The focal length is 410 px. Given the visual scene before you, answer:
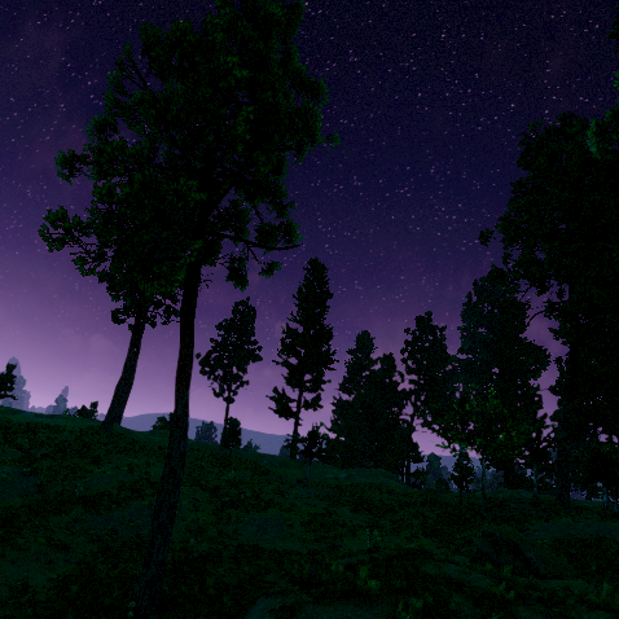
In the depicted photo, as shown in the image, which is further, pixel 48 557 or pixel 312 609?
pixel 48 557

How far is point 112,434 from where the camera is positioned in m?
32.2

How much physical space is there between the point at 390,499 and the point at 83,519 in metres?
20.4

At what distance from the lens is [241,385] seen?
190 feet

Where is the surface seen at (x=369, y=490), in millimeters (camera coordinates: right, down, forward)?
(4980, 15182, 34163)

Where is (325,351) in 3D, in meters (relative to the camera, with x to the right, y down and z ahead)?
(1.72, 4.94, 47.88)

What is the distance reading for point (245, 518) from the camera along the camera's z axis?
1924cm

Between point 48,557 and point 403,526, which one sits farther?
point 403,526

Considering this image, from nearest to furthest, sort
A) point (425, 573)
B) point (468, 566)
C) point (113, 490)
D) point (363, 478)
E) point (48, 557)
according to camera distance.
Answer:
point (425, 573)
point (468, 566)
point (48, 557)
point (113, 490)
point (363, 478)

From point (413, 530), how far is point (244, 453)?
21.1 m

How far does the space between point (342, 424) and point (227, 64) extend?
174ft

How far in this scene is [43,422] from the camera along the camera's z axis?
106ft

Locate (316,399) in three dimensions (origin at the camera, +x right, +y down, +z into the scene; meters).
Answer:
(0.73, 10.79, 48.91)

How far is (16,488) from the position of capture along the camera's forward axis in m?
17.9

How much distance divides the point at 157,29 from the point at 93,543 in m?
17.9

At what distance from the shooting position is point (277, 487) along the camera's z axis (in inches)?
981

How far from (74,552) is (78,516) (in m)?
2.52

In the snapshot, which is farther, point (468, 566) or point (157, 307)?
point (157, 307)

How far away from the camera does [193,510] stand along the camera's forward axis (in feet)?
62.2

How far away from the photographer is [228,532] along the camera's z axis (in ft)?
58.9

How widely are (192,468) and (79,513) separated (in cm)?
1381

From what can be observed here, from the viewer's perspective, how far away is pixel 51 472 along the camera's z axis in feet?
66.4

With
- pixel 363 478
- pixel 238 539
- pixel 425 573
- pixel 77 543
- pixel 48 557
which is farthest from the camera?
pixel 363 478
